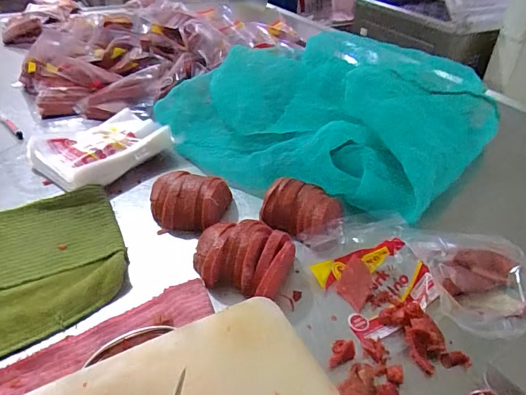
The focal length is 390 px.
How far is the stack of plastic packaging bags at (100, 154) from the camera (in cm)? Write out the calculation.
Opposite edges: (33, 168), (169, 128)
Real span: about 24.1 cm
Span in the image = sqrt((169 - 33)^2 + (168 - 128)^2) = 142 px
Distance = focal length * real span / span in the image = 390 * 24.1 / 142 = 66.2 cm
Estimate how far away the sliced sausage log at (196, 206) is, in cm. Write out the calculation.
Opposite edges: (149, 201), (232, 201)
Real span: about 11.6 cm
Span in the image = 232 - 149 = 83 px
Distance = focal length * real span / span in the image = 390 * 11.6 / 83 = 54.5 cm
